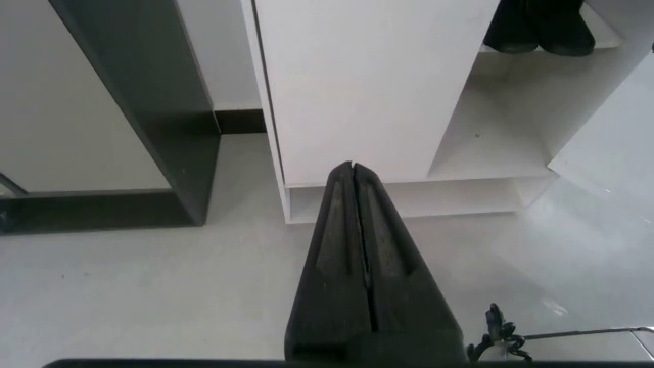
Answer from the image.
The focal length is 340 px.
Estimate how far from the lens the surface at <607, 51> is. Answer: 46.0 centimeters
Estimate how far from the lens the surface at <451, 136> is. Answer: 62.3 centimeters
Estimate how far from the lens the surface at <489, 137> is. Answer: 61.7 centimeters
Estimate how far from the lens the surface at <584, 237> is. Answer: 67.2 centimeters
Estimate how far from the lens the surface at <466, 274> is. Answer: 63.0 centimeters
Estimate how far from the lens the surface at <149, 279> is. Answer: 61.4 centimeters
